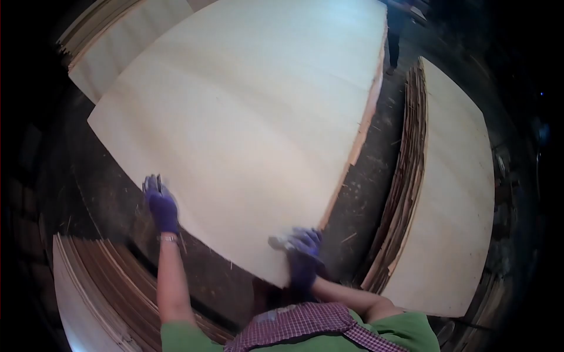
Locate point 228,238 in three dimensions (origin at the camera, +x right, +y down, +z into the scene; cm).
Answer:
(-11.2, 15.7, 39.1)

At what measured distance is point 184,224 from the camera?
0.405 m

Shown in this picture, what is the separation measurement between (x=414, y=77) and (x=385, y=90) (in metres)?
0.426

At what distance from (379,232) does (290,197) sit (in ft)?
3.289

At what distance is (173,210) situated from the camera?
398 millimetres

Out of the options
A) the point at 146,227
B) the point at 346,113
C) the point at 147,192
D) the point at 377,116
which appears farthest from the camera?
the point at 377,116

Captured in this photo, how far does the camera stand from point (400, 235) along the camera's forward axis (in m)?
0.793

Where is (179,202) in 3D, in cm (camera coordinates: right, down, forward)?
(-25.3, 8.3, 42.1)

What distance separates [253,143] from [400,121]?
5.937ft

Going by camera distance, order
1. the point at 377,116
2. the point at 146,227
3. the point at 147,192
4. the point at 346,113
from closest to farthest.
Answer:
the point at 147,192, the point at 346,113, the point at 146,227, the point at 377,116

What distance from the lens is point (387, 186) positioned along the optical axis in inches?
51.27

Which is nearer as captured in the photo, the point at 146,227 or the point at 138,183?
the point at 138,183

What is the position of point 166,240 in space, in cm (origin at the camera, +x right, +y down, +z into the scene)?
(-26.5, 16.9, 35.4)

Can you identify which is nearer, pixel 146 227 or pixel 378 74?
pixel 378 74

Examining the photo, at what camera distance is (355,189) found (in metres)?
1.364

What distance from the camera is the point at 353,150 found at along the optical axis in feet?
1.541

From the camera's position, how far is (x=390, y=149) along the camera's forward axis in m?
1.448

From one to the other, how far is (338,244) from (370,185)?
548 millimetres

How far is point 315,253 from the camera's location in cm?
34.3

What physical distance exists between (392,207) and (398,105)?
50.62 inches

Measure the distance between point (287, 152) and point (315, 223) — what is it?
188 millimetres

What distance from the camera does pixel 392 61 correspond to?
5.681ft

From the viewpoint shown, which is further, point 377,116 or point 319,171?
point 377,116
